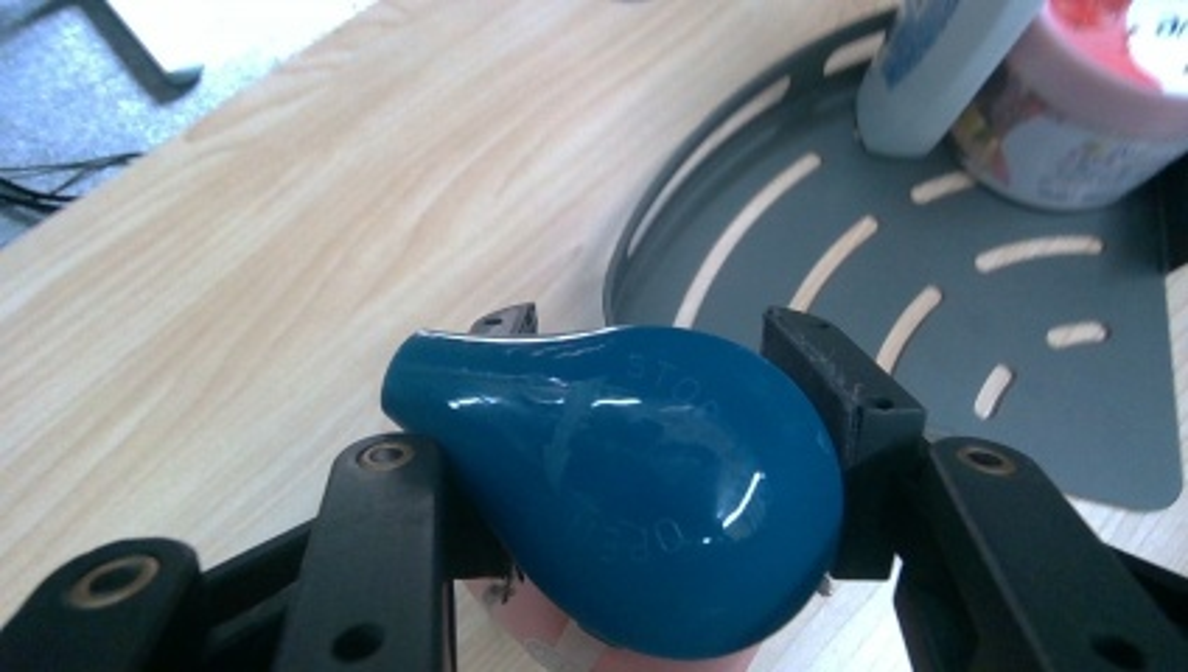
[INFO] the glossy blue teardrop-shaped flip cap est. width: 4.7 cm.
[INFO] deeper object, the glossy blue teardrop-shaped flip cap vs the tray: The tray.
